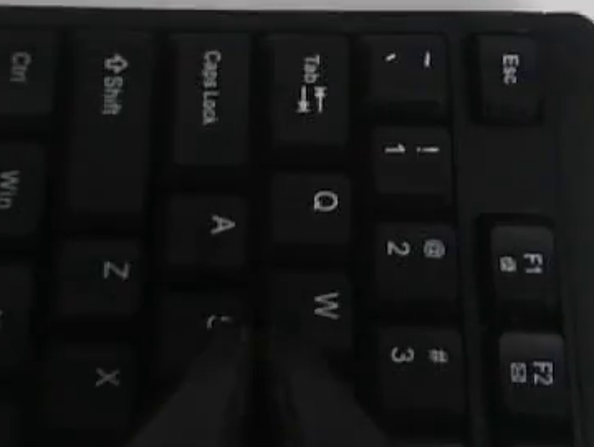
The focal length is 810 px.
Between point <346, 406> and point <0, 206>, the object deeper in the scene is point <0, 206>.
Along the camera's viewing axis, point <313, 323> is 6 in out.
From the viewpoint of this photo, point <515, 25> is 6 in away.
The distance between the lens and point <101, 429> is 5 in.
